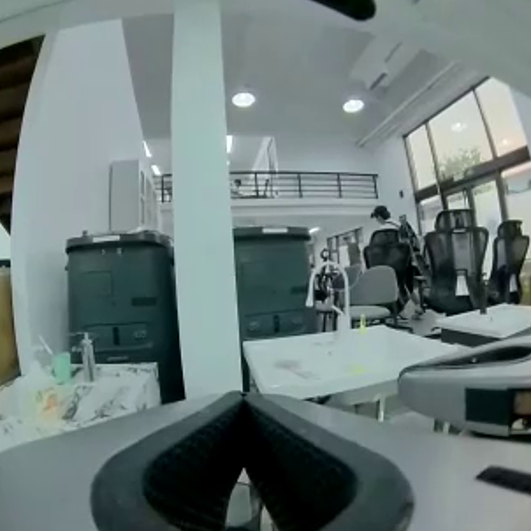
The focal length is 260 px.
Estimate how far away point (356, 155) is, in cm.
657.1
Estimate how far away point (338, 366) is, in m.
0.787
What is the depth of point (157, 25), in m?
2.722
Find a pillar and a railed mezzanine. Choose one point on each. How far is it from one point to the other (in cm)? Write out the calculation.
Pillar: pixel (204, 208), depth ~ 92.7 cm
Railed mezzanine: pixel (269, 187), depth ~ 658.8 cm
Difference in the image plane ~ 207.9 cm
Depth difference = 658.8 - 92.7 = 566.1 cm
Straight-line distance = sqrt(difference in the image plane**2 + depth difference**2) = sqrt(207.9**2 + 566.1**2) = 603.1 cm
